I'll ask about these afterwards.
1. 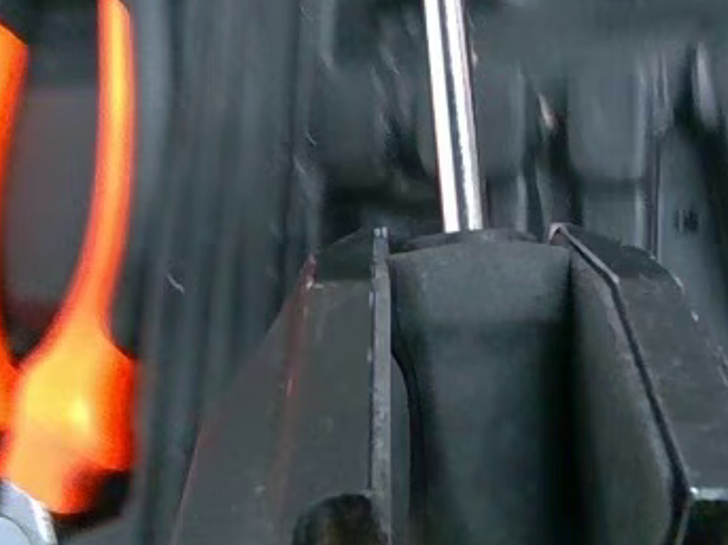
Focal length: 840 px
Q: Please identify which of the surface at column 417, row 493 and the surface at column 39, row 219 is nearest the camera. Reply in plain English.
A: The surface at column 417, row 493, by the look of it.
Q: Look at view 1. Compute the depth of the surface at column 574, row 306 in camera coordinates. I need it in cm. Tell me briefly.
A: About 8.6 centimetres from the camera.
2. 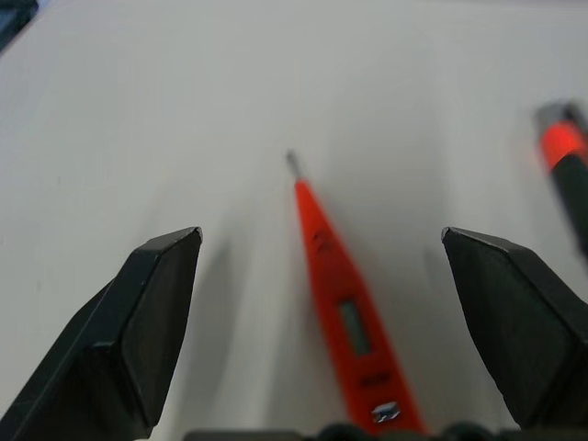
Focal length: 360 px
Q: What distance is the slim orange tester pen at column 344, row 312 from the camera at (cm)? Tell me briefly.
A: 10.6 centimetres or so.
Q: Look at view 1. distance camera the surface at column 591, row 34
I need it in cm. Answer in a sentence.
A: That's 12.3 centimetres.
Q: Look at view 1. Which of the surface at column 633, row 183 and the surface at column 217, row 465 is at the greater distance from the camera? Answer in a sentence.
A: The farther one is the surface at column 633, row 183.
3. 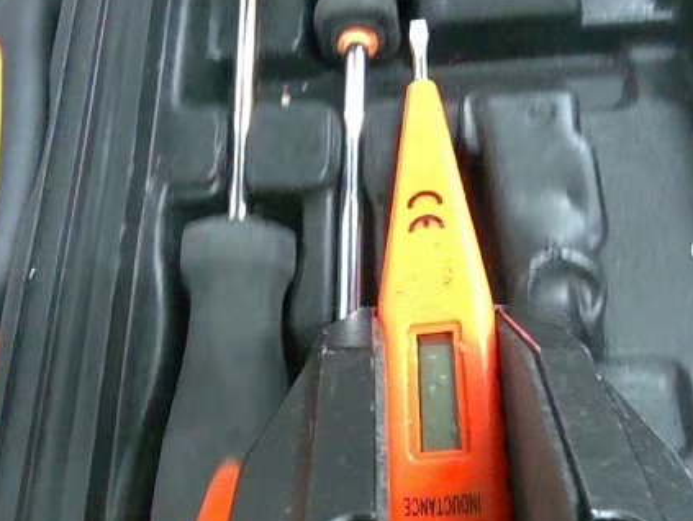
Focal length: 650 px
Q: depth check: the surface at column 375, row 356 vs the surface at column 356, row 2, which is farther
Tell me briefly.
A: The surface at column 356, row 2.
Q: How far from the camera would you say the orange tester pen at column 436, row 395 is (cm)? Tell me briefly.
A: 8.3 centimetres, roughly.
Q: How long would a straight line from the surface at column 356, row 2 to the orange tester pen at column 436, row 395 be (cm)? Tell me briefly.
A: Estimated: 8.5 centimetres.
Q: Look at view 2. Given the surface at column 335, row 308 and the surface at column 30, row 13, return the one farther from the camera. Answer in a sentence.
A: It's the surface at column 30, row 13.
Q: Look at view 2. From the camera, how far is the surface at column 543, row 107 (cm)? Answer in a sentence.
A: Its depth is about 15.9 centimetres.
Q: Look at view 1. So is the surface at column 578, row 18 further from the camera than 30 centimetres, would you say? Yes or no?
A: no
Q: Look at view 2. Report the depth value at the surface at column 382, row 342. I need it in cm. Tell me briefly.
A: Approximately 10.0 centimetres.
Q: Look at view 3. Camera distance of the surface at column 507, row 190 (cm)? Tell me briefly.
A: Approximately 11.2 centimetres.
